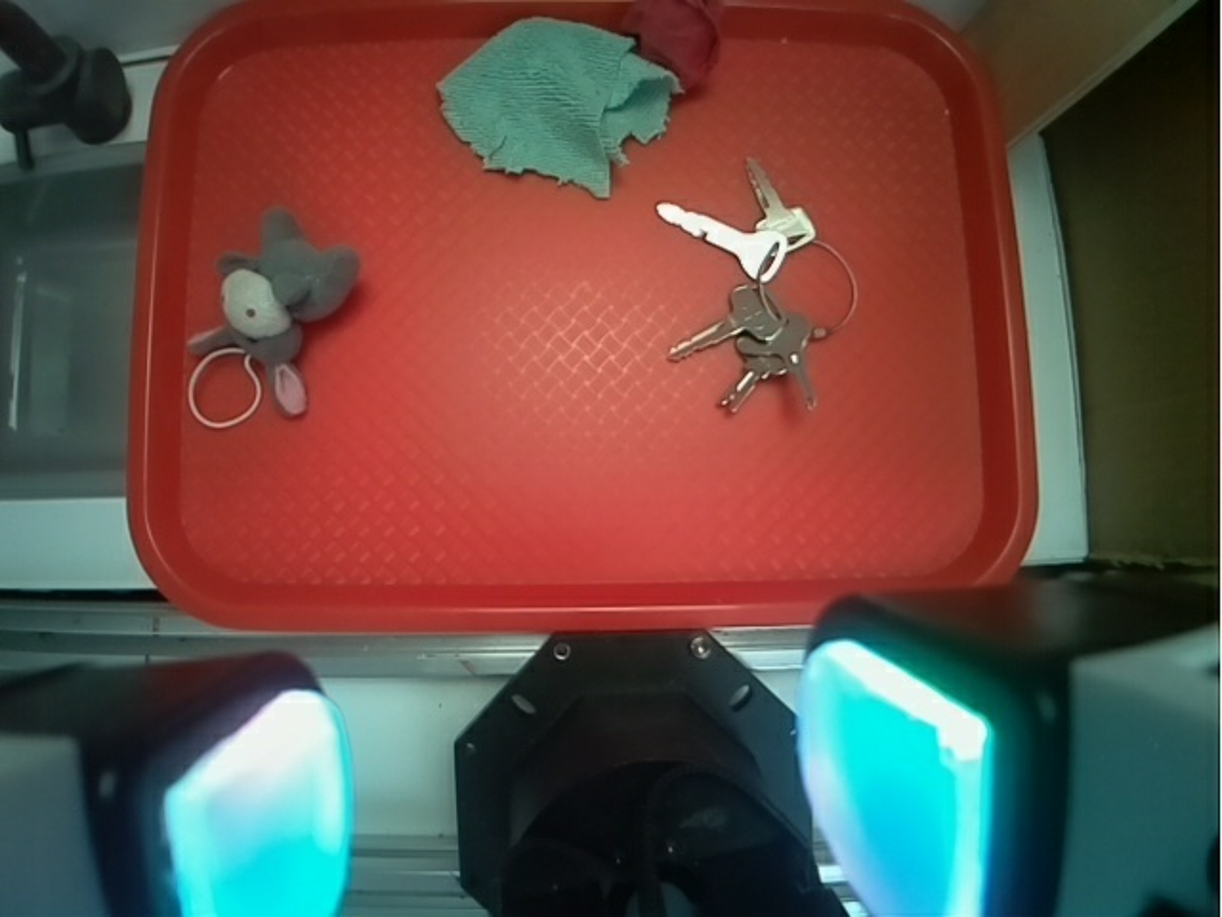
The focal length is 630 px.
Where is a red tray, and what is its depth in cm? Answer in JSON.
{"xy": [573, 554], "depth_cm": 29.4}
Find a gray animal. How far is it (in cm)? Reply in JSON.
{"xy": [273, 302], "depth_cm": 25.9}
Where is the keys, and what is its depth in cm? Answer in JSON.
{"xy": [762, 306], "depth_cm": 30.1}
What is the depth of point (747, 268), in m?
0.303
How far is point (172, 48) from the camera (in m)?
0.311
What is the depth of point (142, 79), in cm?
30.9
